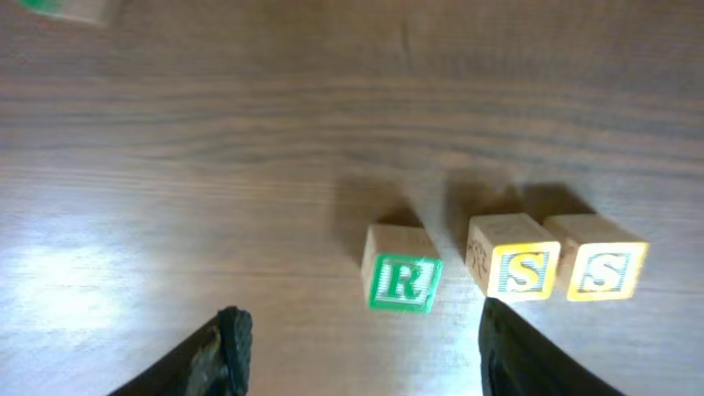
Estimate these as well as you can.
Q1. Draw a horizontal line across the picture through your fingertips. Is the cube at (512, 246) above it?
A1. yes

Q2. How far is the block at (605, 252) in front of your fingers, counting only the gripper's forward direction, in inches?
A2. 2.4

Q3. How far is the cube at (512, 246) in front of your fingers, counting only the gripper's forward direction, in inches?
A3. 2.3

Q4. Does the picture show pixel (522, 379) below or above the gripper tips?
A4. below

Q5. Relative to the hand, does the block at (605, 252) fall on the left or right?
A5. right

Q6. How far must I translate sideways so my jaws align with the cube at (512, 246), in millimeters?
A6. 70 to the right

